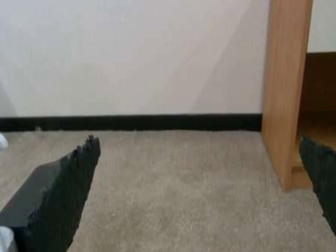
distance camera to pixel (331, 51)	520 mm
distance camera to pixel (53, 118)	1047 mm
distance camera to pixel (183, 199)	650 mm
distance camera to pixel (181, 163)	793 mm
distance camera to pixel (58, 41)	949 mm
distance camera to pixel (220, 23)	841 mm
